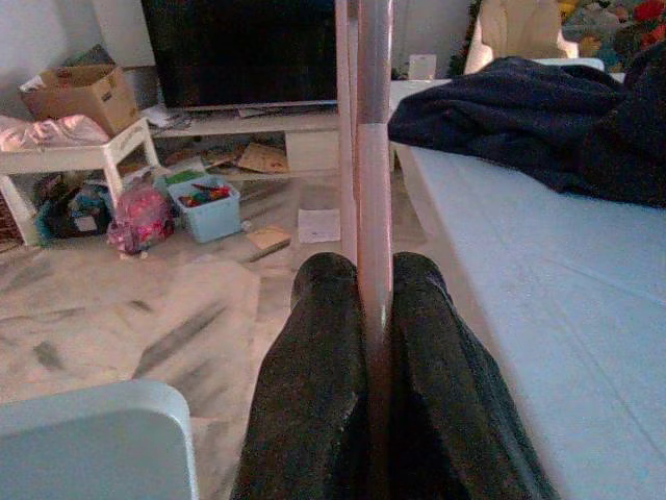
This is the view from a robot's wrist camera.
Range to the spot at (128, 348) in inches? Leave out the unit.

47.0

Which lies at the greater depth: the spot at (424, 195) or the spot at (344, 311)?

spot at (424, 195)

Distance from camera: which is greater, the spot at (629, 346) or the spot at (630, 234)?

spot at (630, 234)

